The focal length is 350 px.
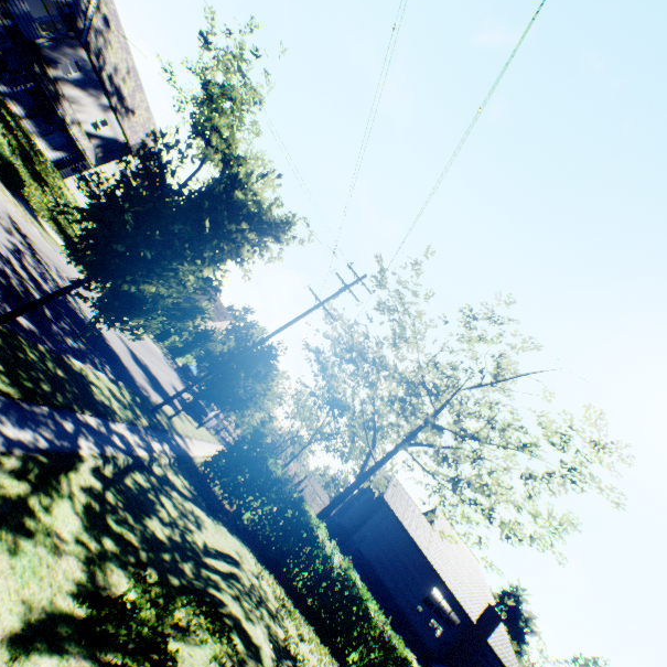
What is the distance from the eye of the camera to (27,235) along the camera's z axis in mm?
14466

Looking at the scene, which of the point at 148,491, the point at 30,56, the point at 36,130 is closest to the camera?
the point at 148,491

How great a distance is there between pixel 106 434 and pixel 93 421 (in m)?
0.49

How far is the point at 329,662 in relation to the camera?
40.4 ft

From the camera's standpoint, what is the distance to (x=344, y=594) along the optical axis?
15.7m

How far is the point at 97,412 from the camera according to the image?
9.27 meters

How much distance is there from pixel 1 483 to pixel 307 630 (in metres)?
12.3

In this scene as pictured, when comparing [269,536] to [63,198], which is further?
[63,198]

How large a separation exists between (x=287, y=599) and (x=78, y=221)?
14.1 m

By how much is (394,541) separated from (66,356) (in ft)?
80.0

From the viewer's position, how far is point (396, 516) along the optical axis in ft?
84.5

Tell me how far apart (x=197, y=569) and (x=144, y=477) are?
9.27 feet

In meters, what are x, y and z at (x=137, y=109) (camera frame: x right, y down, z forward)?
(-19.66, -22.44, 35.30)

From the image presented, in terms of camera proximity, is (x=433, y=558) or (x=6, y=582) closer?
(x=6, y=582)

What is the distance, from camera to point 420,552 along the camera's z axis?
83.1ft

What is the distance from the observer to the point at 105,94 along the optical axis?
29621 millimetres

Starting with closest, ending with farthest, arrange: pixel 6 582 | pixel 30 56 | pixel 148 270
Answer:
pixel 6 582
pixel 148 270
pixel 30 56

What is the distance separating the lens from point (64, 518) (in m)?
5.58

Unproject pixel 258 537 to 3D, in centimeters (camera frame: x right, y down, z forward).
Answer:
(-330, 897, 1568)

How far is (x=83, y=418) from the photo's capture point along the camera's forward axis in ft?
27.1

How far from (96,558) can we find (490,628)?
2893 centimetres

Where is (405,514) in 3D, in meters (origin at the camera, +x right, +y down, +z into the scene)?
(5.44, 13.72, 26.90)
